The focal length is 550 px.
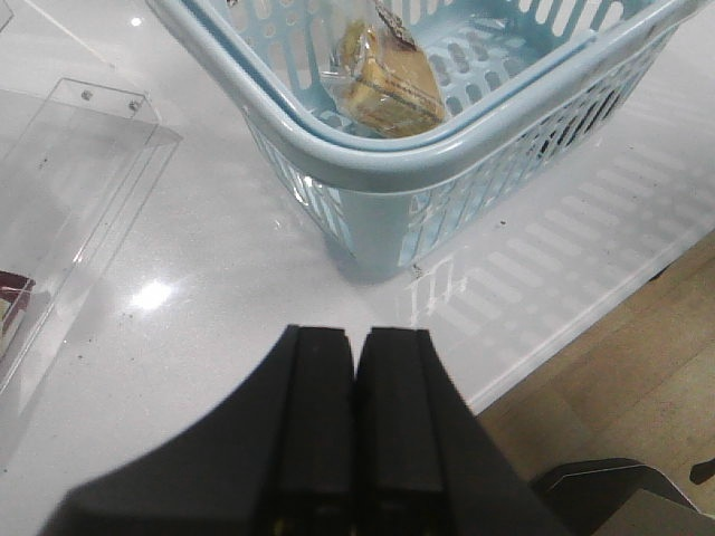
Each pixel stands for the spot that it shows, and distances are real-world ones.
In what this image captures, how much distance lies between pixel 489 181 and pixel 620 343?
91.9 centimetres

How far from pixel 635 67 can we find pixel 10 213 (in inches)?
18.28

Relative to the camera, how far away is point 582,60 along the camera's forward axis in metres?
0.23

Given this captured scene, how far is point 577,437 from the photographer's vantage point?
1036 mm

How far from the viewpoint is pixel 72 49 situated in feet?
1.69

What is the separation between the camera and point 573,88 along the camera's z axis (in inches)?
9.42

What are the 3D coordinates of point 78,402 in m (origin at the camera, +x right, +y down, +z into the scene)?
(-0.182, 0.104, 0.360)

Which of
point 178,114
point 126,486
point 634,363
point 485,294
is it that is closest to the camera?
point 126,486

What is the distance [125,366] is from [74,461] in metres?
0.06

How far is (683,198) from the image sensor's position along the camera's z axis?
1.363 ft

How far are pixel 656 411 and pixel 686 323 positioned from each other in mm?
202

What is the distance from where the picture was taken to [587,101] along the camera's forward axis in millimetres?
342

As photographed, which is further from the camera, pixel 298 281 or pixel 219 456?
pixel 298 281

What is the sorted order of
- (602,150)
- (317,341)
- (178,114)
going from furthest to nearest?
(178,114) > (602,150) > (317,341)

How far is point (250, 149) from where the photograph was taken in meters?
0.45

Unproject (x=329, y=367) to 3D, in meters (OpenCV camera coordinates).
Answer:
(-0.005, 0.022, 0.098)

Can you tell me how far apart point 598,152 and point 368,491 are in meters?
0.42

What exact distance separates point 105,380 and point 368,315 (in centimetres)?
17.9

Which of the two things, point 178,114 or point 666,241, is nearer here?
point 666,241

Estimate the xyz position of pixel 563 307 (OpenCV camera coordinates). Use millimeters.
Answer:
(141, 44, 378)

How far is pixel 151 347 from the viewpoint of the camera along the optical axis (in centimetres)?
37.5

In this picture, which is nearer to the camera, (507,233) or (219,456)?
(219,456)

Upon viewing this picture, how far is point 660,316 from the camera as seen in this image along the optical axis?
113.5 centimetres
